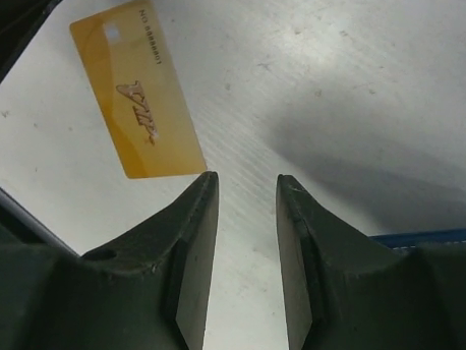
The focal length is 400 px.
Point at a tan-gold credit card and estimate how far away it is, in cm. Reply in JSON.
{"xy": [119, 41], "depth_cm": 18.8}
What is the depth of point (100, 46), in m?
0.194
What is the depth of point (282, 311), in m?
0.208
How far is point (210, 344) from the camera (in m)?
0.244
